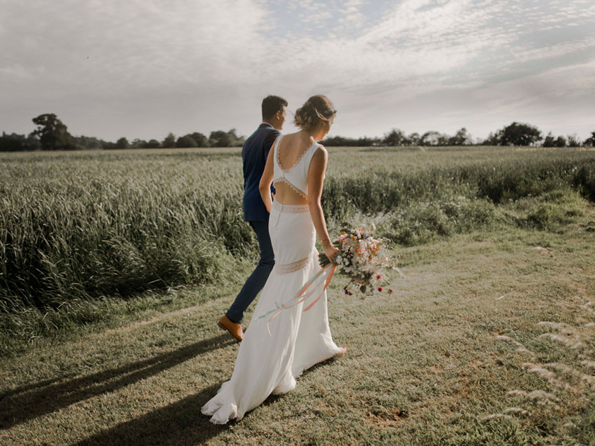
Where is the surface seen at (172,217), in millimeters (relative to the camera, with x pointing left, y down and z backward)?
(2170, -106, -6639)

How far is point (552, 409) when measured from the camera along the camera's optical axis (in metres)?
2.84

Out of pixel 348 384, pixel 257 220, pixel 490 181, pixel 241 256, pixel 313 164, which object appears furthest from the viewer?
pixel 490 181

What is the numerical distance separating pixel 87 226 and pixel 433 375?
5287 mm

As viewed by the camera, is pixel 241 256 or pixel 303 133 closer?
pixel 303 133

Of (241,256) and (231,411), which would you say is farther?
(241,256)

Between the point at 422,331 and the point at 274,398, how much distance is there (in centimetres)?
189

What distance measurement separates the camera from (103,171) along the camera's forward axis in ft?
50.7

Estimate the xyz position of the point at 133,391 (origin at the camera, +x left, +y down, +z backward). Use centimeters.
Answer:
(148, 152, -345)

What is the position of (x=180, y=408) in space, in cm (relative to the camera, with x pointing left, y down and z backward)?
(97, 153, -315)

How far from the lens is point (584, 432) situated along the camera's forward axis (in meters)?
2.58

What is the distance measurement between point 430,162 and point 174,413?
1547 cm

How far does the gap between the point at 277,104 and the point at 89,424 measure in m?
3.35

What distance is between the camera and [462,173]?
536 inches

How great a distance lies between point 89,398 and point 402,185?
376 inches

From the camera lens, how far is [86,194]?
7696 millimetres

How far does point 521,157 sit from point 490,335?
684 inches

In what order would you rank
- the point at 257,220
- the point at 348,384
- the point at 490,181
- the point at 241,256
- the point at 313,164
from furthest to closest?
the point at 490,181, the point at 241,256, the point at 257,220, the point at 348,384, the point at 313,164

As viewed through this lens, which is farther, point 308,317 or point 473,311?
point 473,311

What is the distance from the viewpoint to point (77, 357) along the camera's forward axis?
160 inches

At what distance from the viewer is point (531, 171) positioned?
13.2 m

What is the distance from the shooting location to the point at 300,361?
3491 millimetres

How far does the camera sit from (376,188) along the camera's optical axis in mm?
10890
